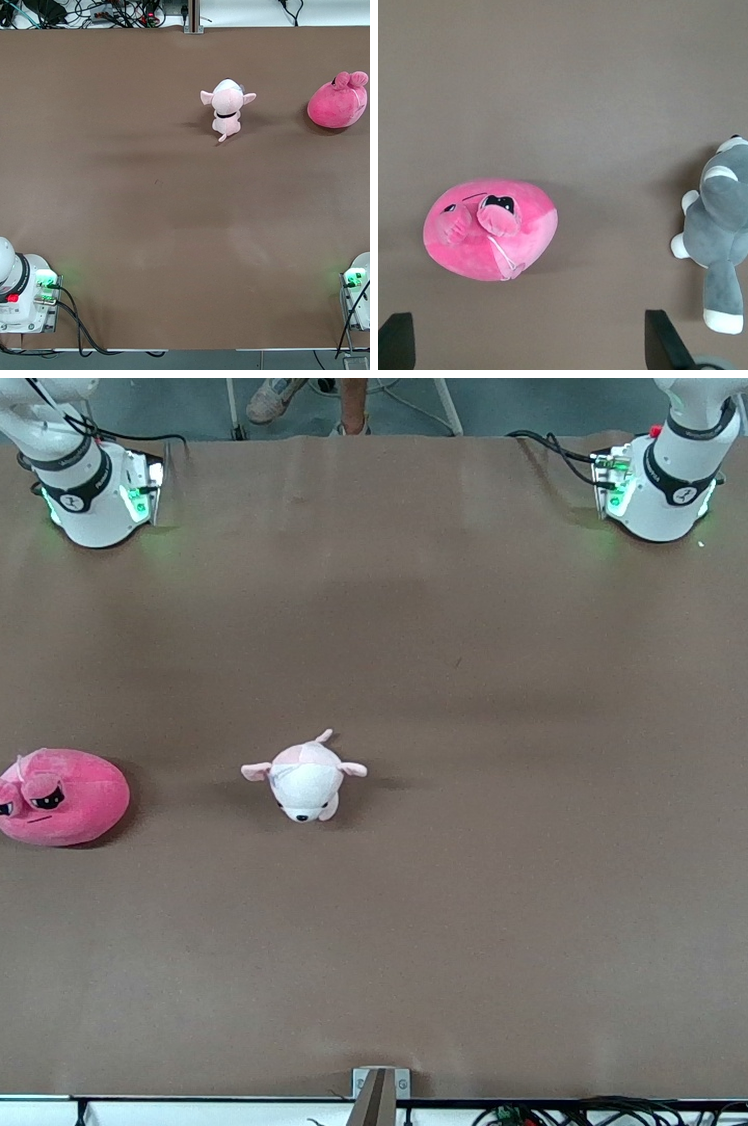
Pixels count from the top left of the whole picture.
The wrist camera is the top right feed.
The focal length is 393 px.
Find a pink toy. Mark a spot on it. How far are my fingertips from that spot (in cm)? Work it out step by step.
Where the fingertips would meet: at (529, 317), depth: about 16.4 cm
Pink toy: at (491, 230), depth: about 46.6 cm
Ahead = object depth - fingertip depth = 46.6 - 16.4 = 30.2 cm
Right of the fingertips: about -6.5 cm
Down from the fingertips: about 0.6 cm
Distance = sqrt(ahead^2 + right^2 + down^2) = sqrt(30.2^2 + (-6.5)^2 + 0.6^2) = 30.9 cm
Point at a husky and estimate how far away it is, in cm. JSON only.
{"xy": [735, 224], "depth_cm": 52.1}
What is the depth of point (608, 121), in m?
0.64
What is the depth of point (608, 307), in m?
0.64
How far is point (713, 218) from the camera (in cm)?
54.2
